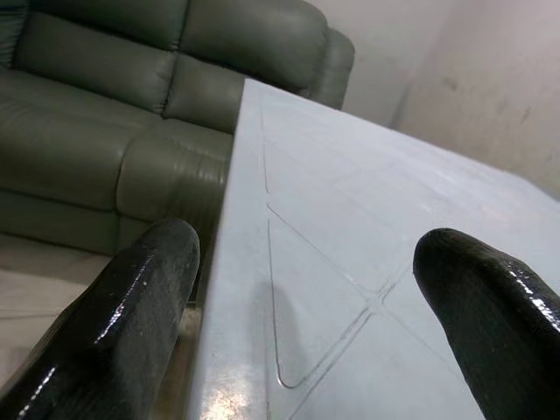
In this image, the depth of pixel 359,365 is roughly 16.7 cm.
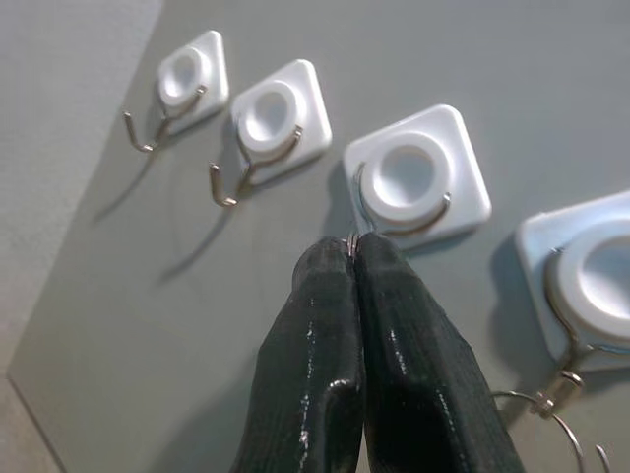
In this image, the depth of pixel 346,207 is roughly 14.5 cm.
